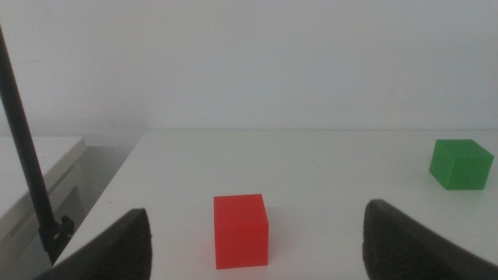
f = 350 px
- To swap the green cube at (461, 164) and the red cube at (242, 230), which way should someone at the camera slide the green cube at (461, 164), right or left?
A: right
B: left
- B
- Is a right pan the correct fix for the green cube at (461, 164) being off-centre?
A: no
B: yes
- B
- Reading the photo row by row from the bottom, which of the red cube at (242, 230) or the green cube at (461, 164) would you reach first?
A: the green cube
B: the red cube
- B
